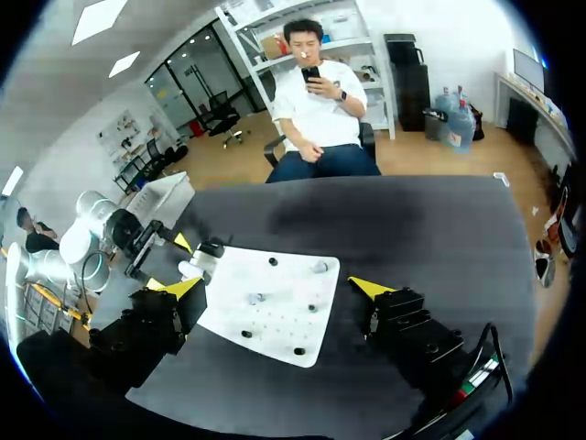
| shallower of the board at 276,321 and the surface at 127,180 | The board at 276,321. |
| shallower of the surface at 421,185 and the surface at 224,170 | The surface at 421,185. |
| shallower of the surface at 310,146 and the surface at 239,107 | The surface at 310,146. |
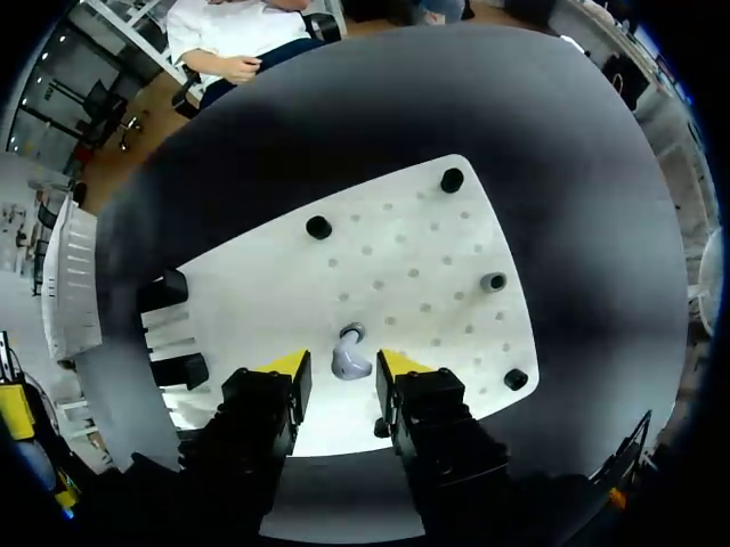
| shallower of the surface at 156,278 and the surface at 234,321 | The surface at 234,321. |
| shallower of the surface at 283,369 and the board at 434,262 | The surface at 283,369. |
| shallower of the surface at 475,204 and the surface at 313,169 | The surface at 475,204. |
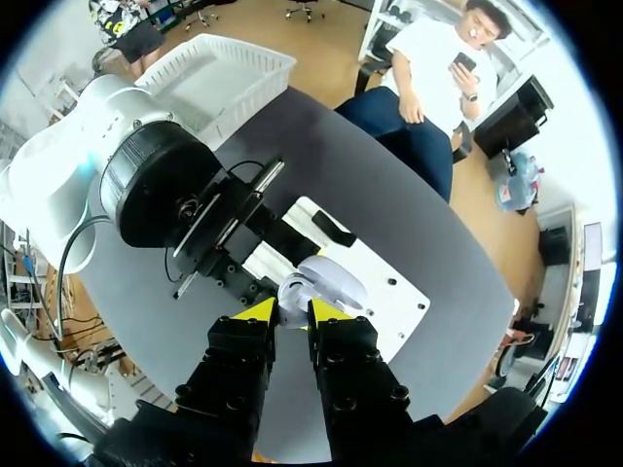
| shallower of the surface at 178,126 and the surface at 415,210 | The surface at 178,126. |
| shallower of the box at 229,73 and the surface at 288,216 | The surface at 288,216. |
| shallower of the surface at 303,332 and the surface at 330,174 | The surface at 303,332. |
